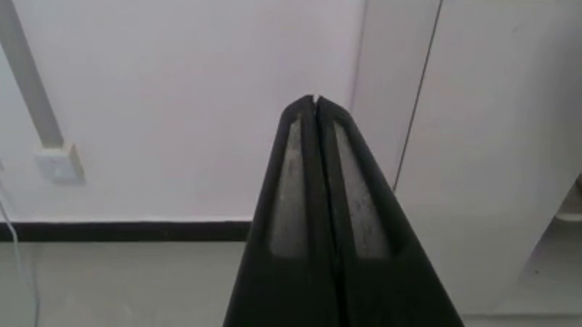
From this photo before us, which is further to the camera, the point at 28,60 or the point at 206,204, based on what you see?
the point at 206,204

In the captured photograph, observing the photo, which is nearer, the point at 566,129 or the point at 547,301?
the point at 566,129

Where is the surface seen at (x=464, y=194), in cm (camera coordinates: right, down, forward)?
(23.3, 4.1, 65.4)

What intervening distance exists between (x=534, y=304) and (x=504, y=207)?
372 millimetres

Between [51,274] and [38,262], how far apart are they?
0.050m

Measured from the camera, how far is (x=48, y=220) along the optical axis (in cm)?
110.0

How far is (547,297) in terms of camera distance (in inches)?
37.72

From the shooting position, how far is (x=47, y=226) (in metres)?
1.106

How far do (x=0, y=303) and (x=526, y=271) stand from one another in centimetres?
112.4

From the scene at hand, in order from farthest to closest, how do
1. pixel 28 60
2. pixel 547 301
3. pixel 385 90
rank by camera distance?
1. pixel 547 301
2. pixel 28 60
3. pixel 385 90

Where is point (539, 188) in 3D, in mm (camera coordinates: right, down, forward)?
(339, 34, 663)

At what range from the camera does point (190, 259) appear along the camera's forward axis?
113.4 cm

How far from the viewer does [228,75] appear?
0.840 m

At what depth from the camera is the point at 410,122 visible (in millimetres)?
547

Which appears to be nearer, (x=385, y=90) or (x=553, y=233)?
(x=385, y=90)

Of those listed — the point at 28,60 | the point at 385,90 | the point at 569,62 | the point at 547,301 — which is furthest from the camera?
the point at 547,301

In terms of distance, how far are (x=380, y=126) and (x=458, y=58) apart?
0.203 meters

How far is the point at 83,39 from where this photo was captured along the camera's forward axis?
30.52 inches

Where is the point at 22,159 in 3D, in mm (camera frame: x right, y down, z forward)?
(-553, -8, 962)

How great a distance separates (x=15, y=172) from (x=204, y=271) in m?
0.464

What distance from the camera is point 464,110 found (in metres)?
0.543

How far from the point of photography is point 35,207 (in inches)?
42.04

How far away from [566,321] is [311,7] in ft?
2.812
